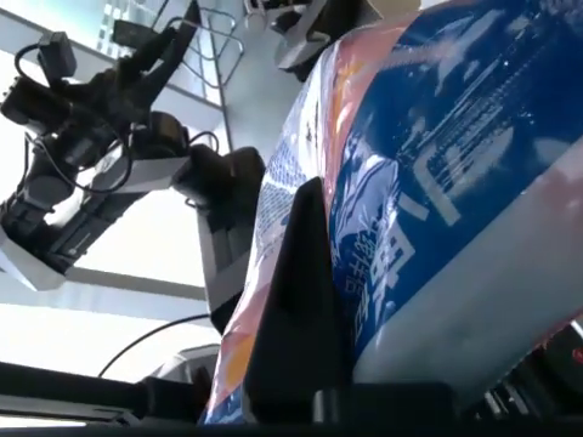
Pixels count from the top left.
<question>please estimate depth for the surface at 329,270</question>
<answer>8.2 centimetres</answer>
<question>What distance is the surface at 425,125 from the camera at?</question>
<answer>6.1 centimetres</answer>
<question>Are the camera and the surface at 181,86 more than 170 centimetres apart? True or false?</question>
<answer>true</answer>
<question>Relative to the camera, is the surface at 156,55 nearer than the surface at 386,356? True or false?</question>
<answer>false</answer>
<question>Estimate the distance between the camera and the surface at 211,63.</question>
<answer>349.7 centimetres</answer>
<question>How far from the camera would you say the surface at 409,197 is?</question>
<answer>6.0 centimetres</answer>
